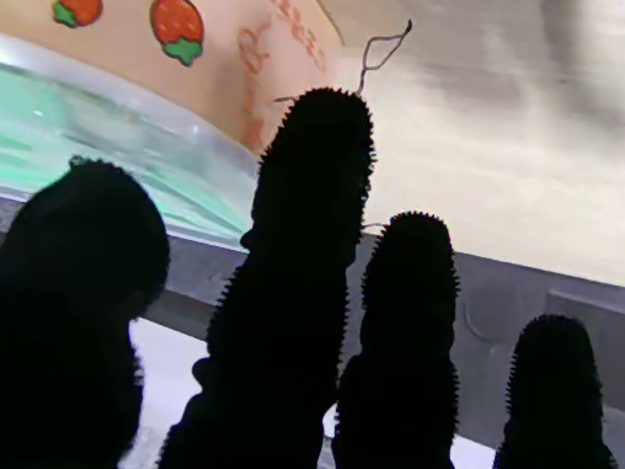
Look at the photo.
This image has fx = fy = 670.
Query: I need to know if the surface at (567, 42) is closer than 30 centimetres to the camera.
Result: yes
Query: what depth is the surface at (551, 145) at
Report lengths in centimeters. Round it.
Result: 21
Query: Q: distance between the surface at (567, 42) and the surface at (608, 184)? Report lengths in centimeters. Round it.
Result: 9
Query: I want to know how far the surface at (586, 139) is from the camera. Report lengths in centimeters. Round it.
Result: 20
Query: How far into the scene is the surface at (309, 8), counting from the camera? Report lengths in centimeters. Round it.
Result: 15
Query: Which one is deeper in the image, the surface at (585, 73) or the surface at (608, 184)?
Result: surface at (608, 184)
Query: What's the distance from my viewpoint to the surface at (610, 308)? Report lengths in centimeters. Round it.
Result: 40
